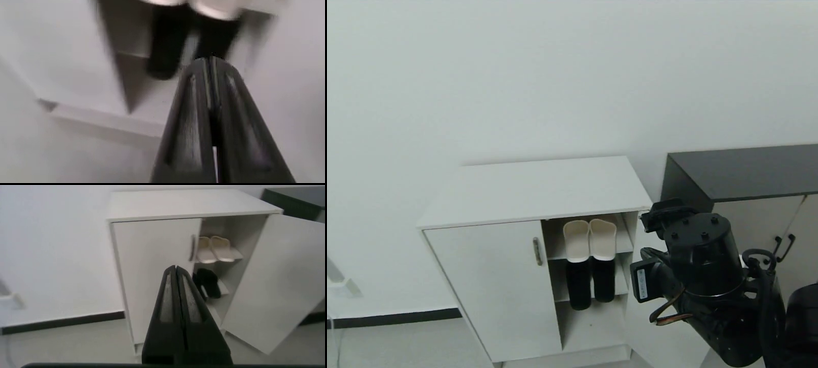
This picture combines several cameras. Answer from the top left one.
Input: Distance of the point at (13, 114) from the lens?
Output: 1112 millimetres
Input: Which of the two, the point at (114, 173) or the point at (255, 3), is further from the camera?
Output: the point at (114, 173)
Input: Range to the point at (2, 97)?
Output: 1137 millimetres
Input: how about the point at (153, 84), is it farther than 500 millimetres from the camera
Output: yes
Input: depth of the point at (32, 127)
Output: 1094 millimetres
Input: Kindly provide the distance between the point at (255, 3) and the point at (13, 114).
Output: 897 millimetres
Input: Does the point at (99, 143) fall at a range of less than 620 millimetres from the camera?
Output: no
